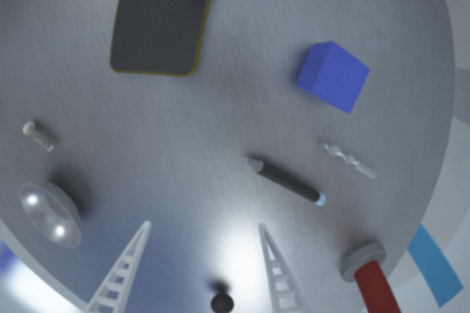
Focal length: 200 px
### Up or down from the gripper's aim in the wrist cam: how far to the bolt, in inches? Number only. Positive means up.
1.9

### Estimate depth: the bolt. [inches] Number only.
5.5

### Need to align with the block at (333, 76): what's my horizontal and vertical correction, in inches? Number only. Count right and up as positive.
3.2, 3.3

